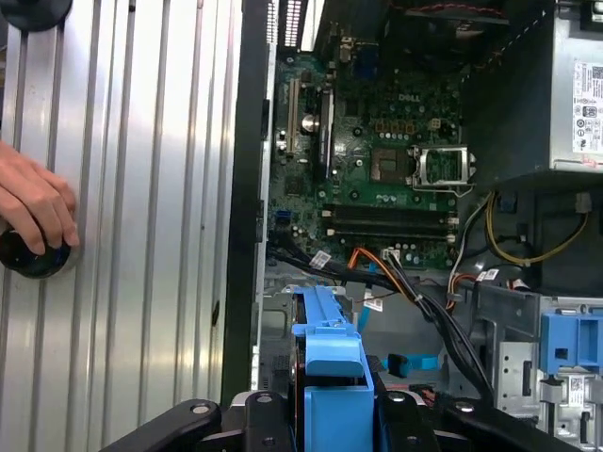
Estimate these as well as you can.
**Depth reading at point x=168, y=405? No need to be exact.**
~43 cm.

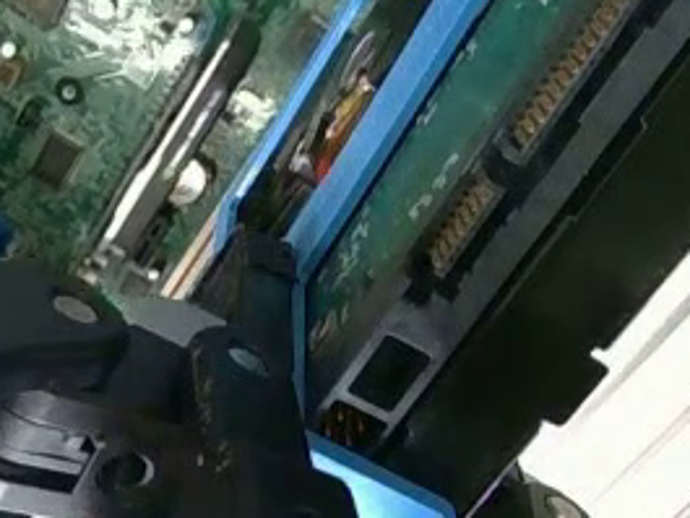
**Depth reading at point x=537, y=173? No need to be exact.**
~12 cm.

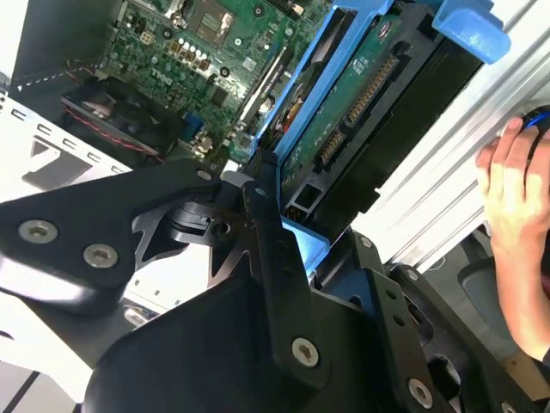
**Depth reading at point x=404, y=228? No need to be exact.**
~51 cm.

